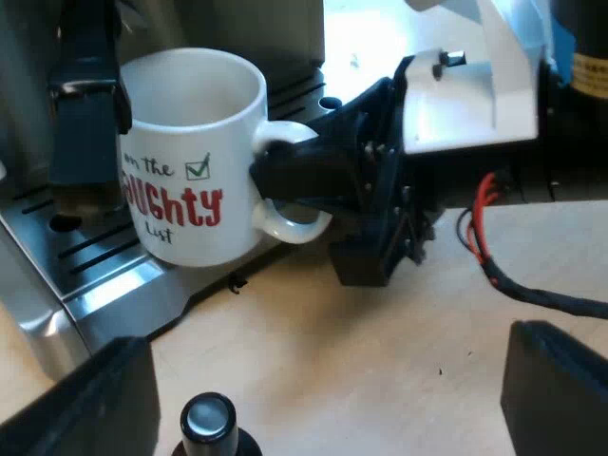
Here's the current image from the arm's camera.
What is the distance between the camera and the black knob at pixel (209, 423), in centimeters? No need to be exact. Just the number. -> 25
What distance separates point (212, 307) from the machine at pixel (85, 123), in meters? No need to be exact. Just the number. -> 0.21
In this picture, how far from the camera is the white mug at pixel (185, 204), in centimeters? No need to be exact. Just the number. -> 29
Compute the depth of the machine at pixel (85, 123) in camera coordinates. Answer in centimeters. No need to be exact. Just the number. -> 19
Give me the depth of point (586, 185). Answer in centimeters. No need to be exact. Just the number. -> 22
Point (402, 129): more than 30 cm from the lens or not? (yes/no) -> no
